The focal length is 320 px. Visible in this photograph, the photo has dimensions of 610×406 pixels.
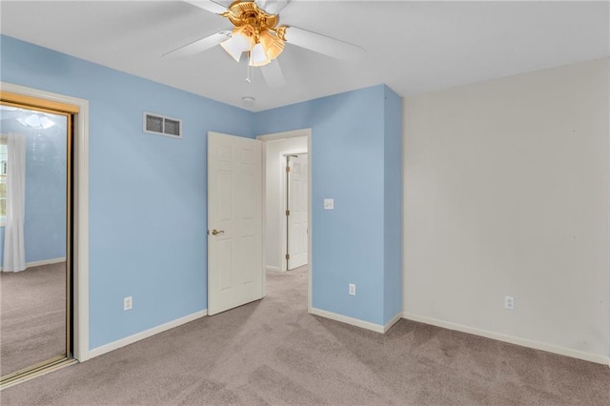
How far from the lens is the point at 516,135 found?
2871 millimetres

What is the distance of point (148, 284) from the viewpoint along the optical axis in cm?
302

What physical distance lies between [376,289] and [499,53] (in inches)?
87.9

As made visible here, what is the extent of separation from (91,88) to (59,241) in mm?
1327

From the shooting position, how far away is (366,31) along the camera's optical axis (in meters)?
2.13

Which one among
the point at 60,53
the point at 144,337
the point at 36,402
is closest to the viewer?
the point at 36,402

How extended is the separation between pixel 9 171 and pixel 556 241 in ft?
15.3

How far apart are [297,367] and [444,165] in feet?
7.57

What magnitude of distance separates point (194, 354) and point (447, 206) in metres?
2.68

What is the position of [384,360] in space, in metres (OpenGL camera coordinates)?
(0.63, -1.26, -2.58)

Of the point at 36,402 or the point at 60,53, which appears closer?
the point at 36,402

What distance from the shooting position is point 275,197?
5602mm

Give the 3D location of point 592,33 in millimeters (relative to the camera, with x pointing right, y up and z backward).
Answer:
(1901, 1119, -2145)

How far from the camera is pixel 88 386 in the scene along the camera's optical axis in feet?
7.30

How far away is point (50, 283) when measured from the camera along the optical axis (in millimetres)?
2961

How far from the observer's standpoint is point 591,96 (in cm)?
257

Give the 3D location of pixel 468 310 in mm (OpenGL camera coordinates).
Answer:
(1574, -1032, -3121)

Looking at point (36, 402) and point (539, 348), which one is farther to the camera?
point (539, 348)

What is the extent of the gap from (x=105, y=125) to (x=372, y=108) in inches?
93.9

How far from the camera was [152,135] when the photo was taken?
3.03 metres

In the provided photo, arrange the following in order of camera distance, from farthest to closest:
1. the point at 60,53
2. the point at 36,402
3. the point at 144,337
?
the point at 144,337, the point at 60,53, the point at 36,402

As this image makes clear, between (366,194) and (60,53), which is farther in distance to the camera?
(366,194)

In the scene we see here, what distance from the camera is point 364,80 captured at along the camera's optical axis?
302 centimetres
